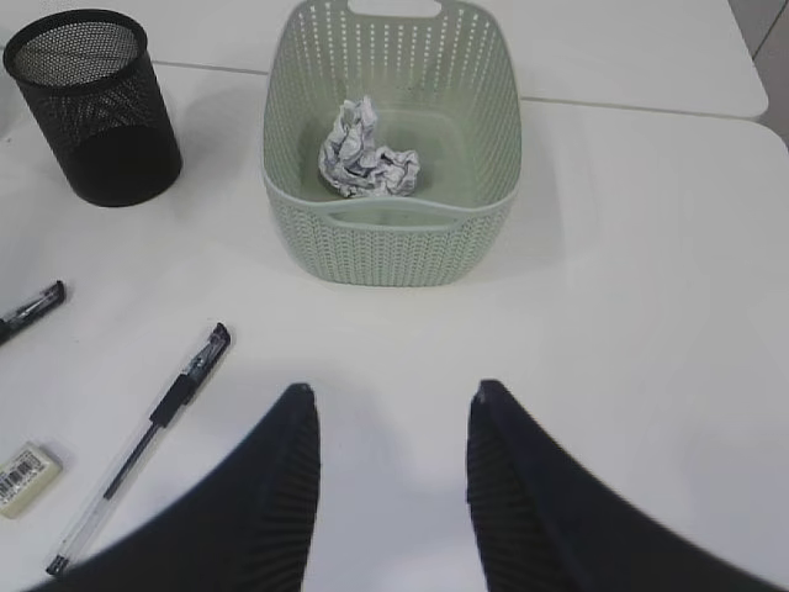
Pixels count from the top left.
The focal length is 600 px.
Query: What lateral correction lines the TCP up with the pen holder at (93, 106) (centimetres)? Answer in a sentence.
Result: To be in line with the pen holder, the fingertips should slide 17.2 centimetres left.
Query: How far forward along the tool axis does the eraser sit relative to the gripper's fingertips (centimetres)? Answer in a sentence.
Result: Depth-wise, along the approach, the eraser lies in front of the fingers by 14.4 centimetres.
Query: In image terms, is the eraser left of the end effector?
Result: yes
Query: aim check on the basket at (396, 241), tolerance 2.2 centimetres
Result: no
Query: From the end effector's own viewpoint, up or down to point at the eraser? Answer in a sentence.
Result: Going by the hand-eye camera, the hand must shift toward the eraser down.
